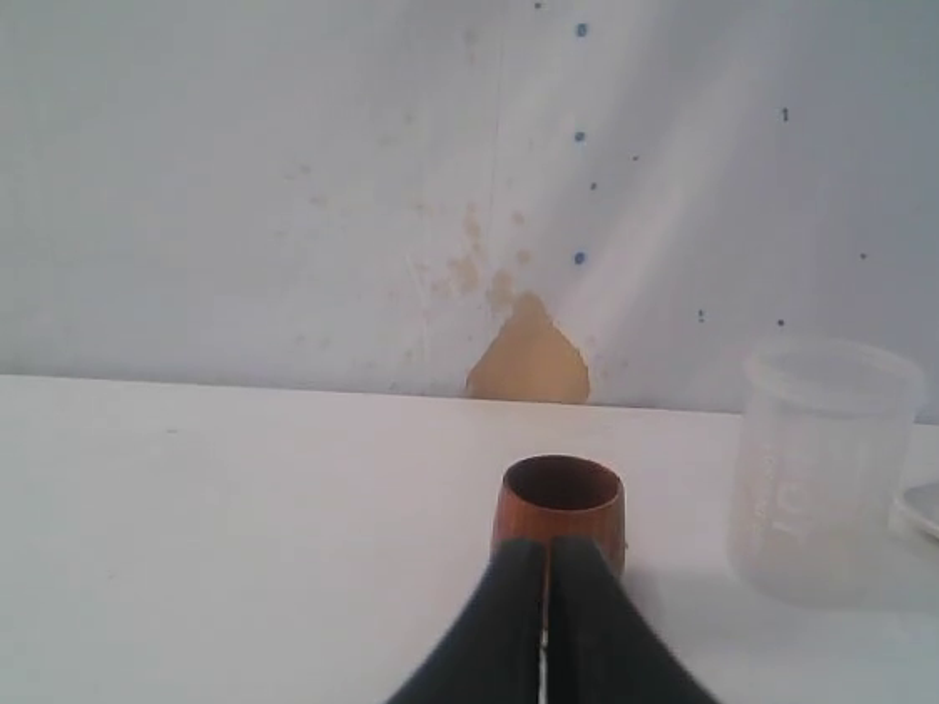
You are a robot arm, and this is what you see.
Q: If sunlight bounced off a mirror at the frosted cup at column 832, row 405 and landed on the brown wooden cup at column 555, row 494, which way in the frame would the reflected light travel, right or left?
A: Left.
Q: If one arm comes in from the left edge of the photo and another from the right, which arm is nearer to the frosted cup at column 832, row 405, left or right?
A: Right.
